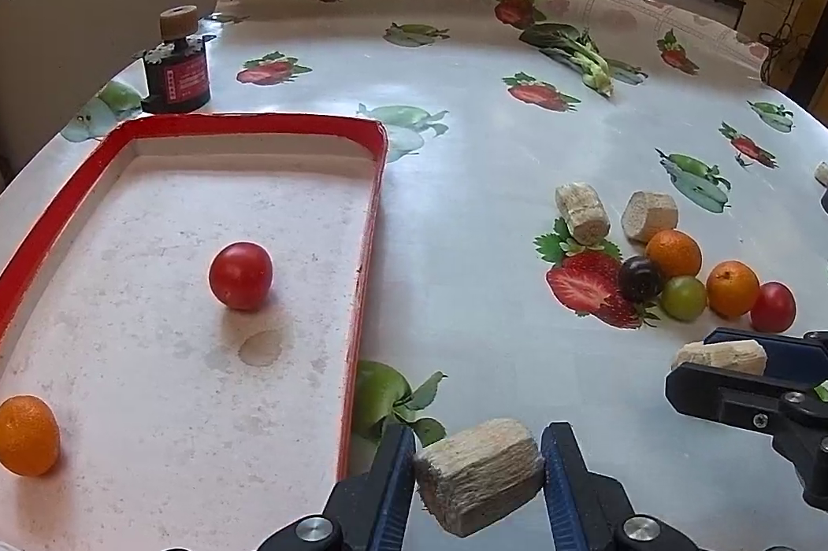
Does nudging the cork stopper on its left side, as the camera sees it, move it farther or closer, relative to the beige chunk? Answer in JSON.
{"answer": "closer"}

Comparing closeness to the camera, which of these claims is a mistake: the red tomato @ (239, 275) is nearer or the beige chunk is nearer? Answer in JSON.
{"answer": "the red tomato is nearer"}

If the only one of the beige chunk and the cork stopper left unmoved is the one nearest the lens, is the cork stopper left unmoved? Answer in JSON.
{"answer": "no"}

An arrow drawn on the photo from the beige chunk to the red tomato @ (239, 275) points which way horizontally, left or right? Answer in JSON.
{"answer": "left"}

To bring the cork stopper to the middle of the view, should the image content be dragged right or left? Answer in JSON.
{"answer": "right"}

